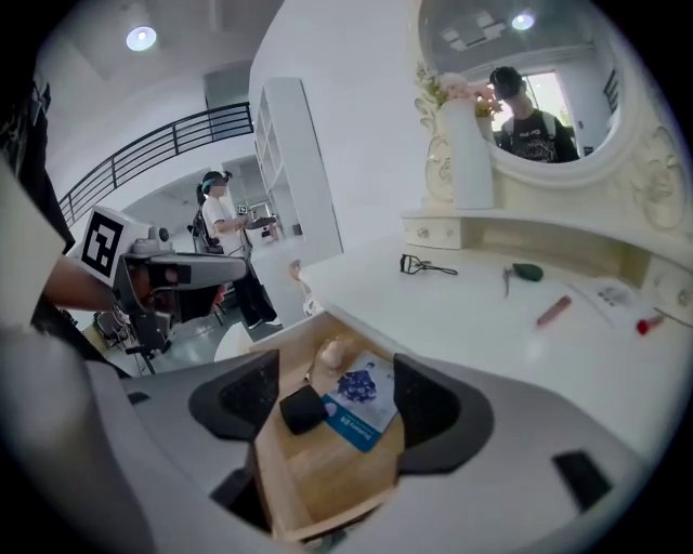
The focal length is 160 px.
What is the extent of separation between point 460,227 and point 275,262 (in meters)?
0.955

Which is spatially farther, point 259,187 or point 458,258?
point 259,187

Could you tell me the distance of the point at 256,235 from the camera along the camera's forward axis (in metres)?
2.238

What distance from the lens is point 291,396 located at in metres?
0.228

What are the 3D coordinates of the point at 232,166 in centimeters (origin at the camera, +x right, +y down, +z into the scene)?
(-205.6, -211.7, 247.2)

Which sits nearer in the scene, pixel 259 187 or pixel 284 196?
pixel 284 196

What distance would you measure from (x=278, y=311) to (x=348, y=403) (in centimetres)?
94.7

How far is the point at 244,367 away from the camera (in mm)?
61

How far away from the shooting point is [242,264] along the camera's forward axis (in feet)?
0.561

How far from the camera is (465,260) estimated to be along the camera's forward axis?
27.9 cm

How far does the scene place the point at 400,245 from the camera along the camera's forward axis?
46.8cm

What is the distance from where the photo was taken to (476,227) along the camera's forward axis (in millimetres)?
337

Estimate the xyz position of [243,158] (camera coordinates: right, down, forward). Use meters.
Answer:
(-1.748, -2.141, 2.353)

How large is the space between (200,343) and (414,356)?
98.68 inches

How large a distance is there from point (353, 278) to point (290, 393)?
0.844 feet

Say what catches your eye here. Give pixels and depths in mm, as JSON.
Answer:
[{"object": "blue-and-white packet", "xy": [363, 399], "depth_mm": 225}, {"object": "black box", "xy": [302, 409], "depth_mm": 204}]

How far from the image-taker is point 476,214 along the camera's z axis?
0.255m

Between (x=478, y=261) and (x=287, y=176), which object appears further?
(x=287, y=176)
